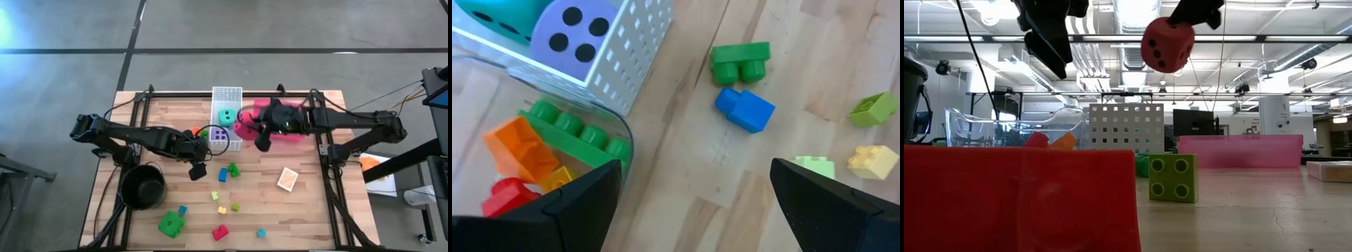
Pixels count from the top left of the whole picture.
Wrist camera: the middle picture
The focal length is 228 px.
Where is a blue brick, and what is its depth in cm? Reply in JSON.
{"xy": [745, 111], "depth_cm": 24.0}
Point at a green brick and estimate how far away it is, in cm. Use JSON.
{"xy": [740, 61], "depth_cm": 25.0}
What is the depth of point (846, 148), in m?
0.27
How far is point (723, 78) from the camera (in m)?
0.26
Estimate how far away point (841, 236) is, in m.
0.07
